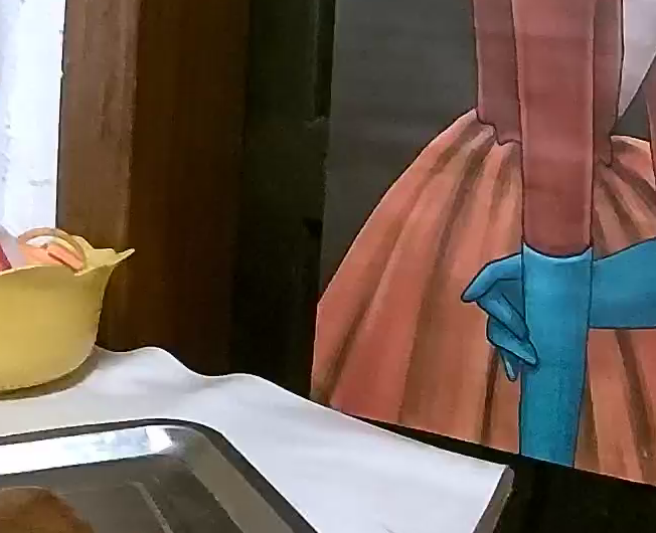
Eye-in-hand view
Operator: From the camera, how far is point 398,510 (centimeters)? A rough figure will do.
Robot: 40cm.
Operator: what is distance of point 304,386 to the camera
Use centimeters. A rough figure will do.
Robot: 85cm.
Operator: I need to know which of point 112,385 and point 2,448 is farther from the camera.
Robot: Point 112,385.
Operator: Please tell me the depth of point 394,462 as seen from the camera. Use centimeters. A rough figure will do.
Robot: 48cm.
Operator: Compute the norm of the vector from point 304,386 to point 53,400. Use centimeters. A rough figure will do.
Robot: 38cm.
